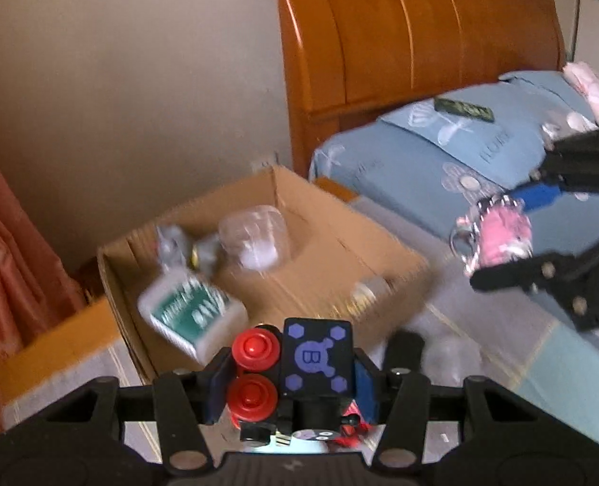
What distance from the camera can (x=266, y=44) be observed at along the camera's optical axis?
2.767 ft

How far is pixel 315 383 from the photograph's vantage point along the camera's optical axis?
0.399 ft

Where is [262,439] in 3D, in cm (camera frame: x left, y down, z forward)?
(1.4, 7.4, 12.0)

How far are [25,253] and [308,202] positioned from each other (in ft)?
1.840

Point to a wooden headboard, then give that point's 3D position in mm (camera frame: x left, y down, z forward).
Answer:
[416,47], at (-336, -571, 876)

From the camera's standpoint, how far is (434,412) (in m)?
0.087

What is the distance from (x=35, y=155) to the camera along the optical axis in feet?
2.120

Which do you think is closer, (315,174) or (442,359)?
(442,359)

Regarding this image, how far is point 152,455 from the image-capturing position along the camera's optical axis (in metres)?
0.247

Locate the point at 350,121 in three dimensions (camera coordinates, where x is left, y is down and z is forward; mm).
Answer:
(-131, -317, 879)

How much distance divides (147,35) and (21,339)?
2.297 ft

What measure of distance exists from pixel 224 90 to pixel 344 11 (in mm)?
368

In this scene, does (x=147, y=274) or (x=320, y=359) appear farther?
(x=147, y=274)

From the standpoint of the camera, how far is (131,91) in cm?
72.0

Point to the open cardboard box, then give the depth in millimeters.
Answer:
(383, 257), 349 millimeters

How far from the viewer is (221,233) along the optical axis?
15.25 inches

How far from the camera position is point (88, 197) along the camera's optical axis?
2.585 ft

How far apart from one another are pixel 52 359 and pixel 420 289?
40.7 cm

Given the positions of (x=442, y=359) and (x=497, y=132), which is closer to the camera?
(x=442, y=359)
